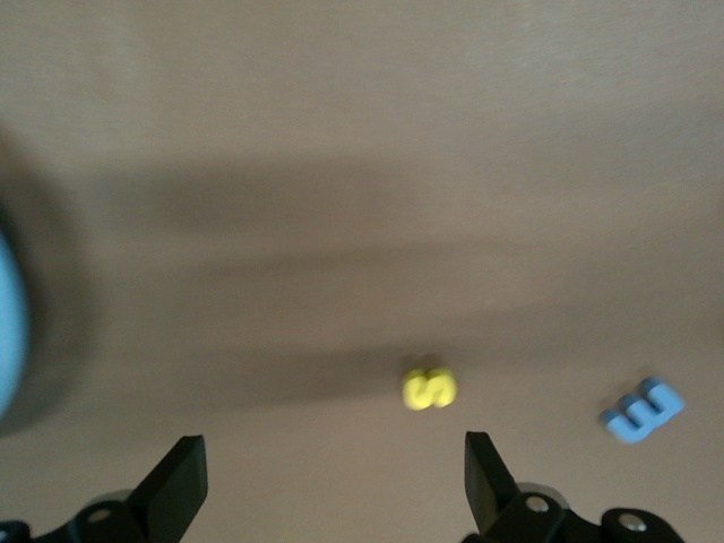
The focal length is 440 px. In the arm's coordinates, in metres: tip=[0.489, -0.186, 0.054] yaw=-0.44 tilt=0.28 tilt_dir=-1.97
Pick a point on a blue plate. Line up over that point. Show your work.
Blue plate: pixel (14, 300)
Spot straight below the gripper: (343, 354)
Gap right in the picture ≈ -0.141 m
Gap up in the picture ≈ 0.043 m
Picture right, in the arm's axes = (cos(yaw), sin(yaw)) = (cos(-0.44), sin(-0.44)) = (0.905, -0.426)
Picture up, in the arm's axes = (-sin(yaw), cos(yaw)) = (0.426, 0.905)
Move = gap right * picture right + gap up * picture up = -0.141 * (0.905, -0.426) + 0.043 * (0.426, 0.905) = (-0.109, 0.099) m
Target = tip + move = (0.489, -0.186) + (-0.109, 0.099) = (0.380, -0.087) m
Length of the move = sqrt((-0.109)^2 + 0.099^2) = 0.147 m
Already lined up (within 0.02 m)? 0.147 >= 0.02, so no
